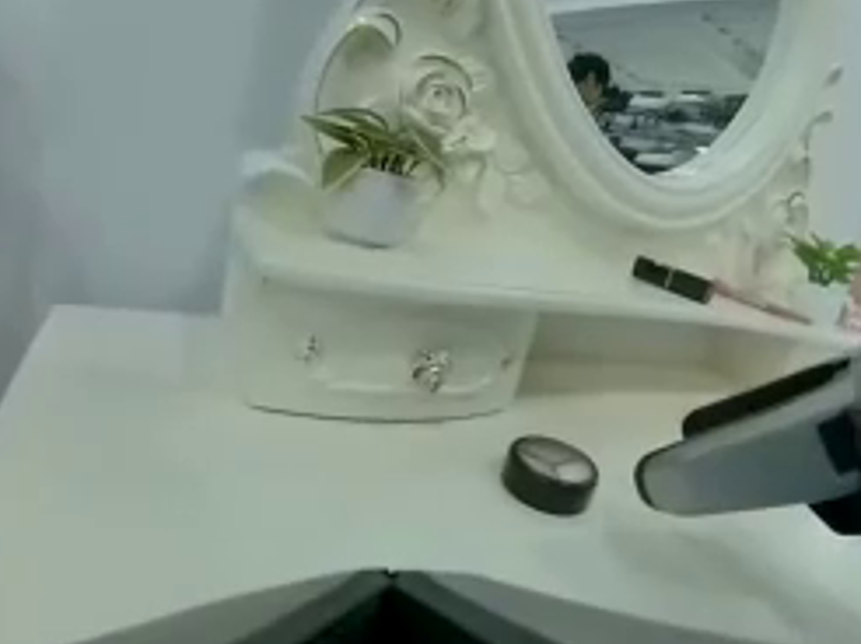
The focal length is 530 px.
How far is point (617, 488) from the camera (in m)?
0.28
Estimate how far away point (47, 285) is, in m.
0.39
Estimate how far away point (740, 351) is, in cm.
54.1
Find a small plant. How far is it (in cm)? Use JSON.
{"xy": [362, 138], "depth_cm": 28.5}
